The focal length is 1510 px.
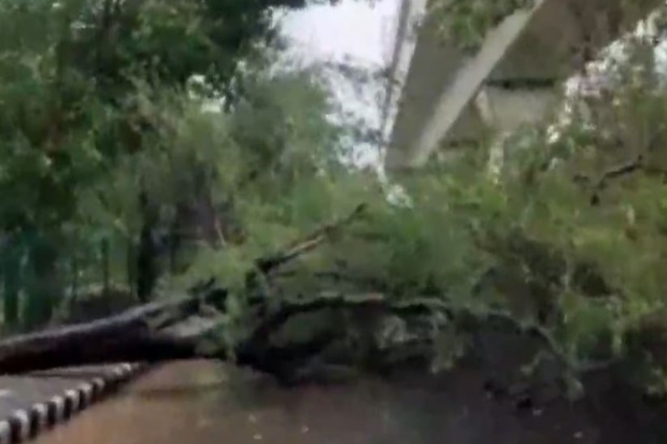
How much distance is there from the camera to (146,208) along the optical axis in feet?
42.0

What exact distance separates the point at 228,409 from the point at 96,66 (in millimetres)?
5441

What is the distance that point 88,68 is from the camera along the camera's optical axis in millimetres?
12594

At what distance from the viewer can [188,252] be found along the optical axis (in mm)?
11097

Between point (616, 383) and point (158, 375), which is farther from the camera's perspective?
point (158, 375)

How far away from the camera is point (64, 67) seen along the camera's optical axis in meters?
11.9

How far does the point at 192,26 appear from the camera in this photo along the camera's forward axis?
517 inches

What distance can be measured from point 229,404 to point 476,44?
267cm

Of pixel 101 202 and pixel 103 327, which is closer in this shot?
pixel 103 327

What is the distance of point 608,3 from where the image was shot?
603cm

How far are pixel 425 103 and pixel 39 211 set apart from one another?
365 cm

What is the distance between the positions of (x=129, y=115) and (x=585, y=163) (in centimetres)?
737

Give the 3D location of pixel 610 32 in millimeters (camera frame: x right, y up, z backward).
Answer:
(1077, 736, -5847)

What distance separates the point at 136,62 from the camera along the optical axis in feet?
42.8

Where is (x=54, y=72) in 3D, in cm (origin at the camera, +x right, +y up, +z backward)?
(-215, 115, -1172)

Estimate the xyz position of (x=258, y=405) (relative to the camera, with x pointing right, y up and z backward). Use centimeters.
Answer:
(-39, -95, -786)

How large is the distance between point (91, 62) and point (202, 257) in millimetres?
4208

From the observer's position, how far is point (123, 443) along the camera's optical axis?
7181 millimetres

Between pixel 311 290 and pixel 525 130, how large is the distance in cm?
204

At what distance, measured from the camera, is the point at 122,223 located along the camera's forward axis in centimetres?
1292

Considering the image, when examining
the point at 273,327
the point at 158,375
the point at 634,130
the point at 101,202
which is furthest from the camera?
the point at 101,202

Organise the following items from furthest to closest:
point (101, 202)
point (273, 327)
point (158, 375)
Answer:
point (101, 202), point (158, 375), point (273, 327)

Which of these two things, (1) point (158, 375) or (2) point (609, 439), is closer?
(2) point (609, 439)
